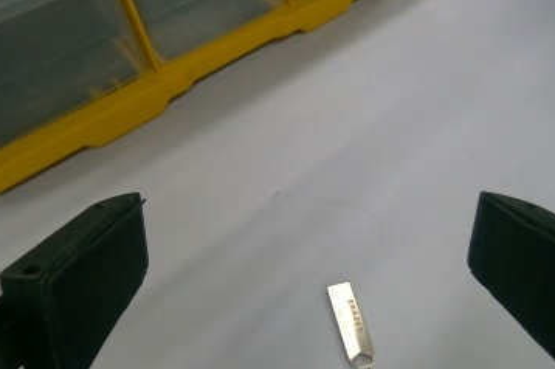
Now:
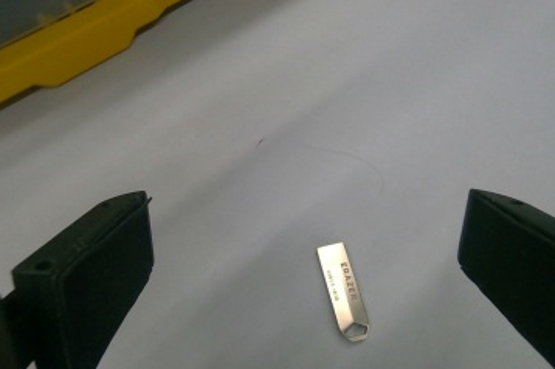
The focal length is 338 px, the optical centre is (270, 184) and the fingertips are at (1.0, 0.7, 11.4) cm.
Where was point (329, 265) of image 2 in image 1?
[338, 302]
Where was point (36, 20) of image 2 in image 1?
[89, 95]
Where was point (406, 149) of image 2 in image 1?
[403, 201]
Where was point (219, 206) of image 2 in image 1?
[239, 251]
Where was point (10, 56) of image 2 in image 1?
[67, 124]
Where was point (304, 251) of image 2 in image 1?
[315, 290]
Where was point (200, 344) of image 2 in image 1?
out of view
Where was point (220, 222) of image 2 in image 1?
[241, 265]
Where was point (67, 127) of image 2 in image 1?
[110, 181]
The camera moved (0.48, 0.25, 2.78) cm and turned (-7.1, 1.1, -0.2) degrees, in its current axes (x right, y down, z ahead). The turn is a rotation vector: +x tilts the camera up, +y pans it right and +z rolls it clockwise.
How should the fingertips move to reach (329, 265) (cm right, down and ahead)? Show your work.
Match in image 1: (338, 302)
Lens distortion: small
With the camera's turn undone = (338, 302) rotated by (7.1, -1.1, 0.2) degrees = (329, 257)
Parallax in y = 257 - 265 = -8 px, too small to triangulate
Depth ≈ 14.2 cm
Right of the camera = (x - centre x) · depth / focal length = (329 - 270) · 14.2 / 338 = 2.5 cm
Down from the camera = (y - centre y) · depth / focal length = (265 - 184) · 14.2 / 338 = 3.4 cm
Offset = (right, down, depth) - fingertips = (2.5, 3.4, 14.2) - (1.0, 0.7, 11.4) = (1.5, 2.7, 2.8) cm
If I closed now, would that point be between the fingertips? no
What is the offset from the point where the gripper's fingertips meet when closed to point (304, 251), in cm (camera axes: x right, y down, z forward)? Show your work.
Match in image 1: (315, 290)
Lens distortion: small
With the camera's turn undone = (315, 290) rotated by (7.1, -1.1, 0.2) degrees = (307, 245)
Parallax in y = 245 - 251 = -6 px, too small to triangulate
Depth ≈ 14.6 cm
Right of the camera = (x - centre x) · depth / focal length = (304 - 270) · 14.6 / 338 = 1.5 cm
Down from the camera = (y - centre y) · depth / focal length = (251 - 184) · 14.6 / 338 = 2.9 cm
Offset = (right, down, depth) - fingertips = (1.5, 2.9, 14.6) - (1.0, 0.7, 11.4) = (0.5, 2.2, 3.2) cm
If I closed now, would that point be between the fingertips? no
